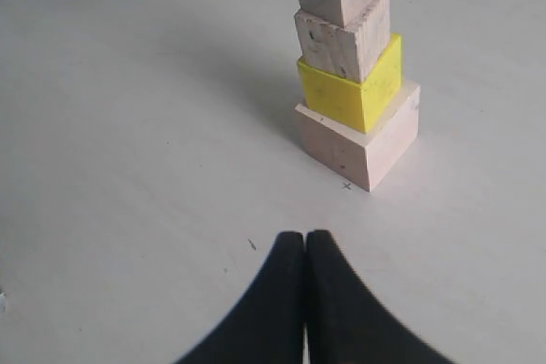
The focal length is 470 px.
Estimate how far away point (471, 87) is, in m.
0.51
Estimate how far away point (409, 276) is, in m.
0.40
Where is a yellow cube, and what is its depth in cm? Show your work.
Position in the image: (354, 104)
Edges: (306, 102), (401, 77)
Span in the image = √((401 - 306)² + (102 - 77)²) = 98 px
Physical span ≈ 8.4 cm
Depth = focal length × physical span / span in the image = 470 × 8.4 / 98 = 40.3 cm
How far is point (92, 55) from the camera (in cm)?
64.1
